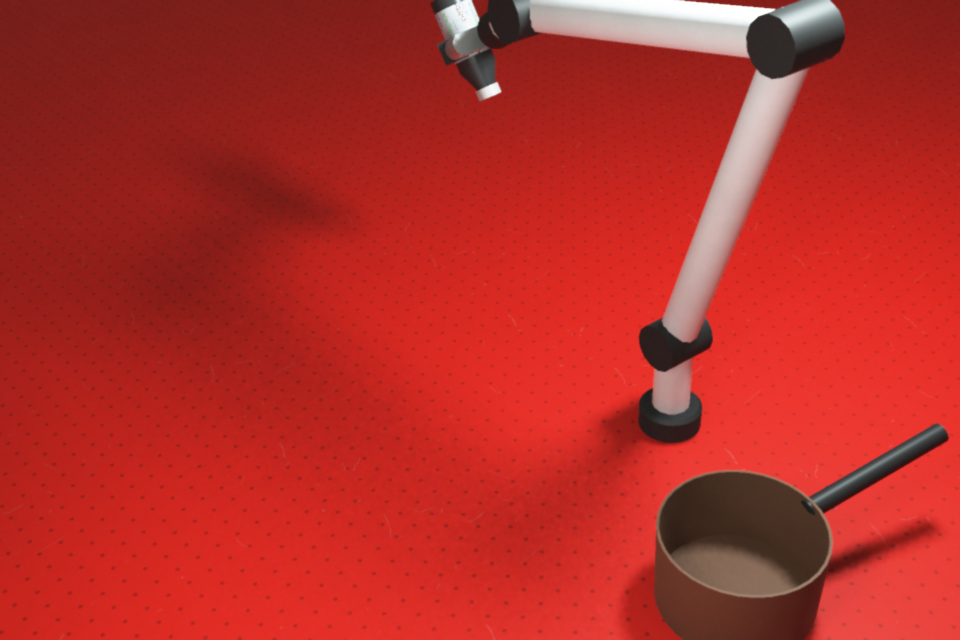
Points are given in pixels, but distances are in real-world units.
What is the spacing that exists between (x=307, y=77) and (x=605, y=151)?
650mm

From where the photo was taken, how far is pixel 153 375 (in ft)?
5.027

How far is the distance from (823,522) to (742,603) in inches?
5.28

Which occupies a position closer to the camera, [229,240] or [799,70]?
[799,70]

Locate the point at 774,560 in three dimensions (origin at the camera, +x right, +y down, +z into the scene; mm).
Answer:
(311, 254, 1229)

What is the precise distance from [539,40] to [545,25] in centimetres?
120.6

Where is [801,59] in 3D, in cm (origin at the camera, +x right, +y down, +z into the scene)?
(27.5, -22.3, 99.7)

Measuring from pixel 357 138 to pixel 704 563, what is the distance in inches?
43.53

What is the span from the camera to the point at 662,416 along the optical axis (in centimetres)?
137.4

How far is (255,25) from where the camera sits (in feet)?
8.205

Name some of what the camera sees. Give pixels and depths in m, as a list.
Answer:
- bottle (477, 62): 1.450 m

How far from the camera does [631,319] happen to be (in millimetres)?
1591

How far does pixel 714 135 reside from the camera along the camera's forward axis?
6.605ft

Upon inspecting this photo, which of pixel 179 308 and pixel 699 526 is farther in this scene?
pixel 179 308

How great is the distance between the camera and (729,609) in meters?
1.092

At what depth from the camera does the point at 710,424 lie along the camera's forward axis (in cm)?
141.2

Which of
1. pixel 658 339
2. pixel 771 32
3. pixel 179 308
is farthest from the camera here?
pixel 179 308

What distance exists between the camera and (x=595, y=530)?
1.279 metres
